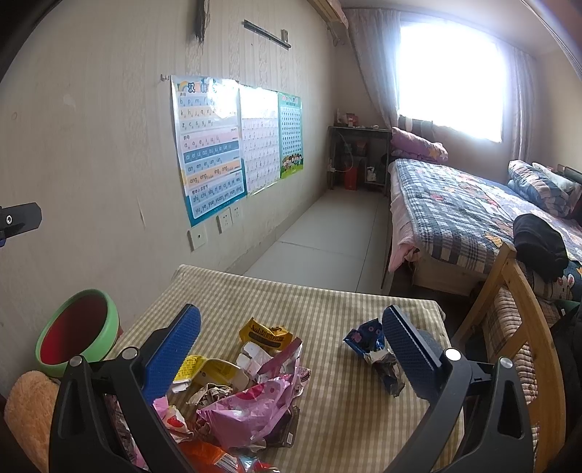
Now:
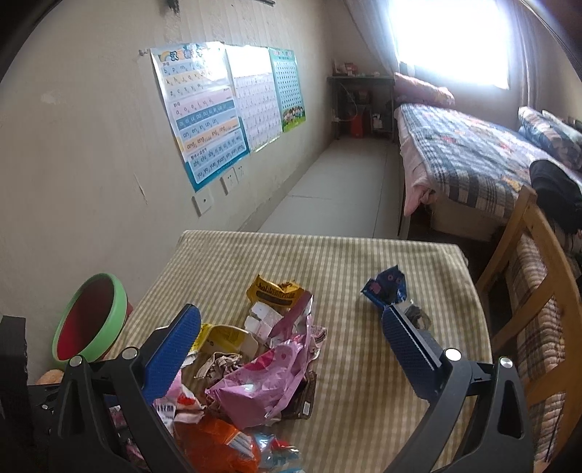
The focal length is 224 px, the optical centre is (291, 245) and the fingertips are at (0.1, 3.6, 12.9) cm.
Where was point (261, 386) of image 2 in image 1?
[249, 413]
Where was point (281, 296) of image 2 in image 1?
[271, 338]
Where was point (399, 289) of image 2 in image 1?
[378, 339]
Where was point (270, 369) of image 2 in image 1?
[259, 400]
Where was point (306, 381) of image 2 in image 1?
[291, 414]
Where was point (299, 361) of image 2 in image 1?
[285, 396]
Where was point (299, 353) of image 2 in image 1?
[286, 389]
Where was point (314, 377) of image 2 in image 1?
[297, 412]
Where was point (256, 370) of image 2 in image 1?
[246, 399]
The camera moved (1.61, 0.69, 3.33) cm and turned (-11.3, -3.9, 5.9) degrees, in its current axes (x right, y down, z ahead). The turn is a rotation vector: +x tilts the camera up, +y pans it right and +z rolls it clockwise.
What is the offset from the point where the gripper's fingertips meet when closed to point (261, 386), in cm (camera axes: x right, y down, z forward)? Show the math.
Match in image 1: (249, 413)
Lens distortion: too large to triangulate
Estimated depth ~ 15.2 cm
Right of the camera ~ -2.4 cm
Down from the camera ~ 11.3 cm
From the fingertips = (right, down, depth) - fingertips = (-2.4, 11.3, 15.2) - (0.1, 3.6, 12.9) = (-2.5, 7.7, 2.3) cm
Is that point where the fingertips would close? no
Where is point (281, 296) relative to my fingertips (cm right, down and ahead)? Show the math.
Match in image 1: (271, 338)
Lens distortion: small
With the camera's turn undone = (271, 338) rotated by (11.3, 3.9, -5.9) degrees = (294, 290)
Parallax in x = 294 - 281 = 13 px
Pixels from centre = 294 - 291 = 3 px
Depth = (focal length * move right - pixels from centre * move ahead) / parallax = (224 * 1.61 - 3 * 3.33) / 13 = (360.64 - 9.99) / 13 = 350.65 / 13 = 27.0 cm
Right of the camera = (x - centre x) * depth / focal length = (281 - 291) * 27.0 / 224 = -1.2 cm
Down from the camera = (y - centre y) * depth / focal length = (296 - 245) * 27.0 / 224 = 6.1 cm
From the fingertips = (right, down, depth) - fingertips = (-1.2, 6.1, 27.0) - (0.1, 3.6, 12.9) = (-1.3, 2.5, 14.1) cm
Is that point where the fingertips would close? no
